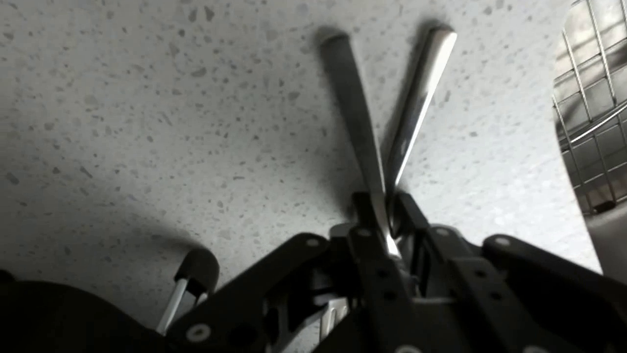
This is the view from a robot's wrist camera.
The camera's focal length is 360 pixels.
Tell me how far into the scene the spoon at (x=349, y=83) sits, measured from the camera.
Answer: 0.142 meters.
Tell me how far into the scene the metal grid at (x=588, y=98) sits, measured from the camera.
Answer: 0.383 meters.
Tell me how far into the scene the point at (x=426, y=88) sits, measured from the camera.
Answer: 0.142 meters.
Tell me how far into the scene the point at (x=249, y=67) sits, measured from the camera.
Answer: 0.139 meters.
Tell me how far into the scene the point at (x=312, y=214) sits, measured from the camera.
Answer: 0.171 meters.
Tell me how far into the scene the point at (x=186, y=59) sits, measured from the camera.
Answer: 0.137 meters.
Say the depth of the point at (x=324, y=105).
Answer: 0.146 meters.
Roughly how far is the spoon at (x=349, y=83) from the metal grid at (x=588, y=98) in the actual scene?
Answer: 0.370 meters.
